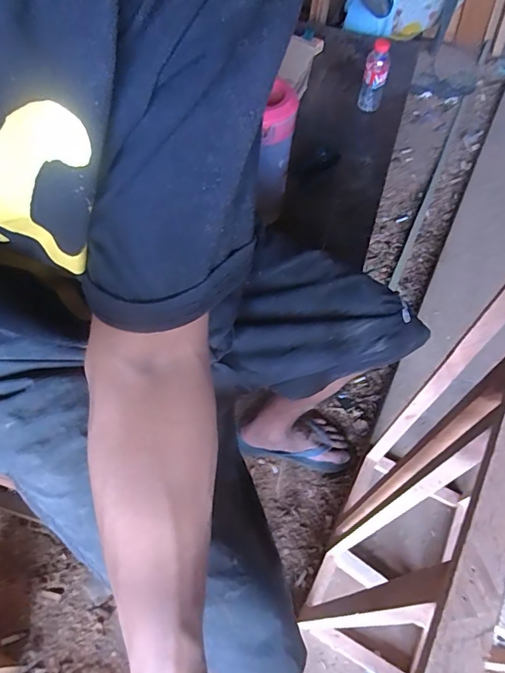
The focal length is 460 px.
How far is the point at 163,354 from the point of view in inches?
10.71

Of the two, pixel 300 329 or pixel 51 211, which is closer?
pixel 51 211

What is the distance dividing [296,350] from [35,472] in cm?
30.8

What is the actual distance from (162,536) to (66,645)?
0.735 meters

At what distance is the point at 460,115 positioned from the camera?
1879mm

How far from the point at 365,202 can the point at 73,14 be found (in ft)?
2.719

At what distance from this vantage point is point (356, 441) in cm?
103.4

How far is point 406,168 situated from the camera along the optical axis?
5.319ft

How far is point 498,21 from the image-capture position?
86.27 inches

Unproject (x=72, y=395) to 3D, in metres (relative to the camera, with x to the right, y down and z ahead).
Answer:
(-0.158, 0.051, 0.405)

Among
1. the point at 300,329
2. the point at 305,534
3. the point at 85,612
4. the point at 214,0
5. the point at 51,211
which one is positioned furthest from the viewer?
the point at 305,534

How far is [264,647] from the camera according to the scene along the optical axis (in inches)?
15.75

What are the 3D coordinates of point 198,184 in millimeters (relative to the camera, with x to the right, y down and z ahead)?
(-27, -76, 231)

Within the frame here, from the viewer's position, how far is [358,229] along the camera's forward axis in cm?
90.4

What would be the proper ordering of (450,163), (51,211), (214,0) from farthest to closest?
(450,163) → (51,211) → (214,0)

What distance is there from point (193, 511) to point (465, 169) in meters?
1.710

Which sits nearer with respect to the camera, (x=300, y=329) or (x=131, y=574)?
(x=131, y=574)

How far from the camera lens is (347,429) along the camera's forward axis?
3.472 feet

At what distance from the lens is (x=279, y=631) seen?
1.323 feet

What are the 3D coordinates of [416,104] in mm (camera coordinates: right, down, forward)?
(644, -911, 1823)

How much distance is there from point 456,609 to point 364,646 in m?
0.674

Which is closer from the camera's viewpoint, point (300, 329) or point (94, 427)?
point (94, 427)

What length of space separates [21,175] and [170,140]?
6.9 cm
